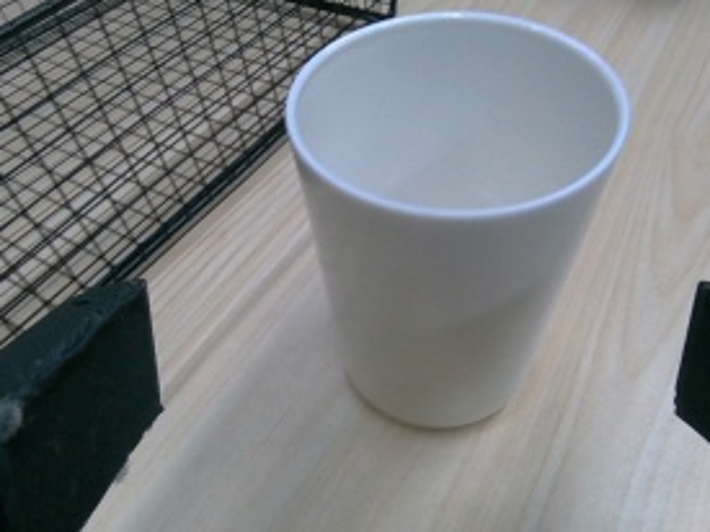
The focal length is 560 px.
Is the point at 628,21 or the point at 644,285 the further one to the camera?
the point at 628,21

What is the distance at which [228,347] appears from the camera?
0.202m

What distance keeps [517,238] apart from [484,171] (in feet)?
0.213

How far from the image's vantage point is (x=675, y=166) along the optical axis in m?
0.245

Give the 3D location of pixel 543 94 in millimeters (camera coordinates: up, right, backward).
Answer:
(42, 46, -136)

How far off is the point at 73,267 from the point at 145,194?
45mm

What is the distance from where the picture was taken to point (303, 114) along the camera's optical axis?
0.407ft

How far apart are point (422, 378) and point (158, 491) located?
0.089m

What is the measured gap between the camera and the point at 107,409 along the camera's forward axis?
75mm

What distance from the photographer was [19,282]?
0.744 ft

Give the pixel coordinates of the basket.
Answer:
[14, 148]

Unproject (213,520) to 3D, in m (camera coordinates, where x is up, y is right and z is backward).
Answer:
(-0.074, -0.041, -0.164)

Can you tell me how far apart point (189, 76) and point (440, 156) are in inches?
8.23

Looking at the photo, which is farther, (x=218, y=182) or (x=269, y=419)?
(x=218, y=182)

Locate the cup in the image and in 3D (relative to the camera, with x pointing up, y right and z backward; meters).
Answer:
(455, 213), at (0.009, 0.017, -0.096)

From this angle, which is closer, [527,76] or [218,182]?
[527,76]

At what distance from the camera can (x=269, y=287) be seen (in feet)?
0.715

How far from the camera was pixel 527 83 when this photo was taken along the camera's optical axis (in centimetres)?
13.8

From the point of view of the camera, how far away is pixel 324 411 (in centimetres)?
18.3
